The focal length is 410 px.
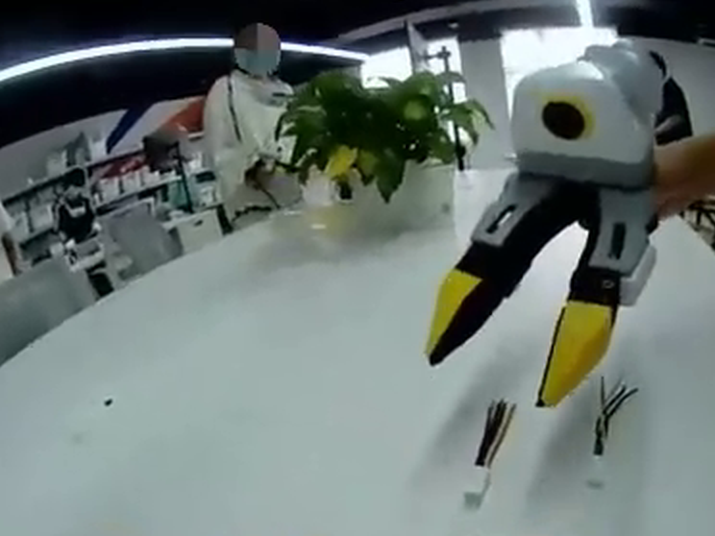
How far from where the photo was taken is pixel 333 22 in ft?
15.070

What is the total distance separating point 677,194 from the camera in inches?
8.26

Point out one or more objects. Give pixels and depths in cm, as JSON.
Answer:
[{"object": "potted plant", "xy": [373, 125], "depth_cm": 63.9}, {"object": "white table", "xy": [164, 440], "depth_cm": 25.8}]

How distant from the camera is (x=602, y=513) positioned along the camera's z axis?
130 millimetres

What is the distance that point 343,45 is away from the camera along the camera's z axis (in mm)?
5180

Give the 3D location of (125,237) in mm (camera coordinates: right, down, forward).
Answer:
(-1304, -242, 2022)

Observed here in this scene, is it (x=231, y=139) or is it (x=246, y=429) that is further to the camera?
(x=231, y=139)

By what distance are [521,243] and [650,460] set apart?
0.449 ft

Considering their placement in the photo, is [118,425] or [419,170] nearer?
[118,425]

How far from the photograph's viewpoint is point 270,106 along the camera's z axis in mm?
1462

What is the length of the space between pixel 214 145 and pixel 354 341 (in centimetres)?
131.1

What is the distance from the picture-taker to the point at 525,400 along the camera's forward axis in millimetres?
224

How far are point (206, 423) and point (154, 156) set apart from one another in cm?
393.1

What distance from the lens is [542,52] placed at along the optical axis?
425.6 centimetres

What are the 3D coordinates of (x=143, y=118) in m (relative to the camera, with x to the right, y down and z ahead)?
(-3.084, -2.283, 4.948)

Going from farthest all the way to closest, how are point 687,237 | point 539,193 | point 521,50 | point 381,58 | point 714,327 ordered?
1. point 381,58
2. point 521,50
3. point 687,237
4. point 714,327
5. point 539,193

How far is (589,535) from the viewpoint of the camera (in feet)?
0.401

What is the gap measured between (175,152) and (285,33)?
226.7cm
